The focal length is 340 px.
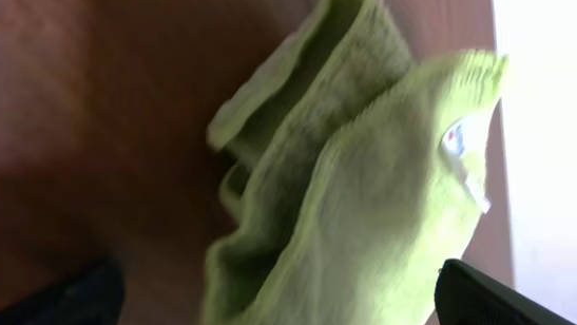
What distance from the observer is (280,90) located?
101 mm

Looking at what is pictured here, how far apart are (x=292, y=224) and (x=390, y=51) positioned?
58 mm

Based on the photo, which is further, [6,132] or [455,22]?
[455,22]

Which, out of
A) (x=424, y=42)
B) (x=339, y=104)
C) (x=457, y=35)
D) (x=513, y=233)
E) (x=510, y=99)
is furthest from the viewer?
(x=513, y=233)

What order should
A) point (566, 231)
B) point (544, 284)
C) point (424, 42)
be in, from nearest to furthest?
point (424, 42) < point (566, 231) < point (544, 284)

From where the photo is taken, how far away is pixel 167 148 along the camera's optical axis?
0.098 m

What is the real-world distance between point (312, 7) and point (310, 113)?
0.172ft

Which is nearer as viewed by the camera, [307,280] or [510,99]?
[307,280]

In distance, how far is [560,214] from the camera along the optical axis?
0.389 metres

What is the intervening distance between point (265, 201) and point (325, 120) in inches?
1.08

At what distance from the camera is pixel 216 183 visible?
112 millimetres

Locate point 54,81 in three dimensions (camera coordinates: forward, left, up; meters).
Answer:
(0.075, 0.054, 0.018)

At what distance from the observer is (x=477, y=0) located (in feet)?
0.692

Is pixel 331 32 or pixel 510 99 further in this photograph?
pixel 510 99

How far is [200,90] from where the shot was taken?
0.328 ft

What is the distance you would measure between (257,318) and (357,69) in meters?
0.071

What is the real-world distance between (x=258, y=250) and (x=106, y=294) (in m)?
0.041

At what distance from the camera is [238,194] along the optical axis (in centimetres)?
10.9

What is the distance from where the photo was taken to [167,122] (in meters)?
0.096

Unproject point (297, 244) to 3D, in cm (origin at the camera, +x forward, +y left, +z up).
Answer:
(8.7, -0.2, -2.0)

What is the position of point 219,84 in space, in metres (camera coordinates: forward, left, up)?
(0.104, 0.021, 0.024)

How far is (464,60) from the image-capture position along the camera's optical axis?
0.111 m
